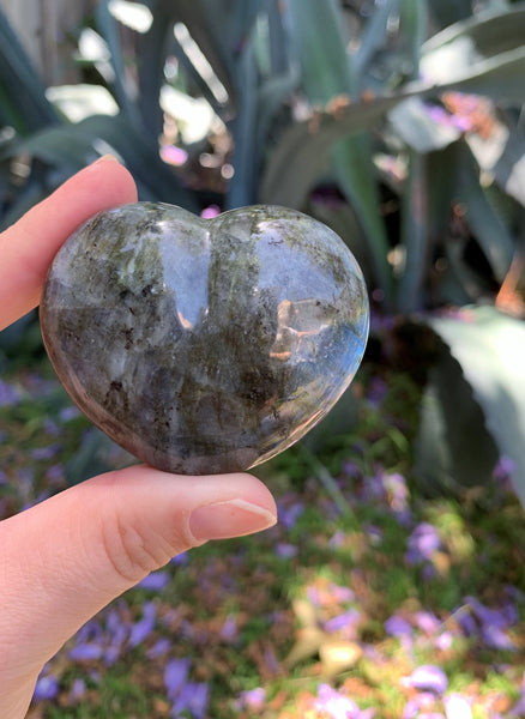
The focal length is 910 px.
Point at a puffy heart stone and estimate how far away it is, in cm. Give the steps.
Pixel: (204, 330)
Edge pixels: (41, 322), (364, 334)
Apparent size = sqrt((364 - 41)^2 + (334 - 322)^2) = 323 px
Actual size: about 5.9 cm
Distance from the camera = focal length * actual size / apparent size = 910 * 5.9 / 323 = 16.6 cm
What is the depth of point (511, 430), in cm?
24.0
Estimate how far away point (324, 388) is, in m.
0.170
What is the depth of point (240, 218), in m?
0.169
